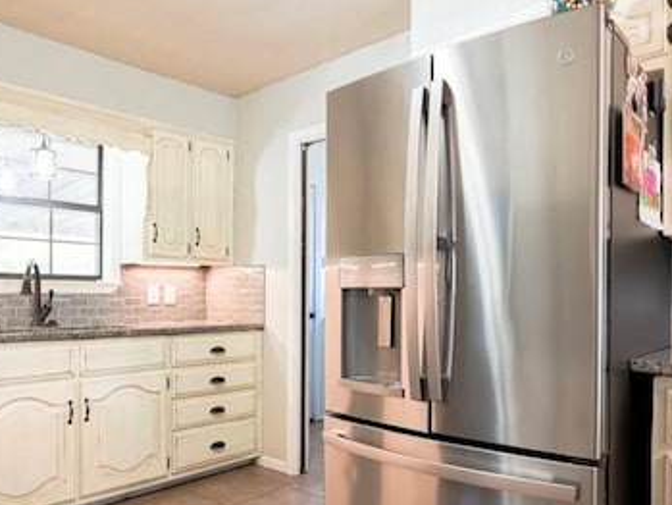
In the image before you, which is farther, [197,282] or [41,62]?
[197,282]

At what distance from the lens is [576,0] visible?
1.66 m

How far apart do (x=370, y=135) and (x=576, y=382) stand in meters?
0.97

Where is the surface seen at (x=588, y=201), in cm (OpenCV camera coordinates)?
(63, -12, 133)

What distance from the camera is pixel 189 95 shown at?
395cm

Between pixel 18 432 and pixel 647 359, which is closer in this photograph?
pixel 647 359

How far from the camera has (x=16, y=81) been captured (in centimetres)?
319

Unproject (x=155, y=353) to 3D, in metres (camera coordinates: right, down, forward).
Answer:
(-1.04, 0.60, 3.23)

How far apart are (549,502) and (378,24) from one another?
2.51m

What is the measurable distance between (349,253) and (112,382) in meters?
1.89

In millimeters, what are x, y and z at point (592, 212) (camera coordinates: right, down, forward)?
(634, -94, 1324)

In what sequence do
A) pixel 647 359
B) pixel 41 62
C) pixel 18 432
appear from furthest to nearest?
pixel 41 62
pixel 18 432
pixel 647 359

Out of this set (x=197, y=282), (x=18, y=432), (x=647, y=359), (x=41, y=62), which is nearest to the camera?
(x=647, y=359)

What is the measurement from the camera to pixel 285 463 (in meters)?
3.53

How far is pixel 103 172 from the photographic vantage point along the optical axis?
3757 millimetres

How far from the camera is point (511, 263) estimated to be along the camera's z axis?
4.72ft

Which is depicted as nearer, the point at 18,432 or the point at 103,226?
the point at 18,432

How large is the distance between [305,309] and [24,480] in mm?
1765

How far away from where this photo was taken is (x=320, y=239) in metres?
4.80

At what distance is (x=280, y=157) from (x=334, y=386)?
2223mm

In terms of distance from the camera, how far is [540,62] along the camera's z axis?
143cm

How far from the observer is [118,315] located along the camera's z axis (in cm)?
363

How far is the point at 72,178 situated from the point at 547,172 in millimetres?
3154
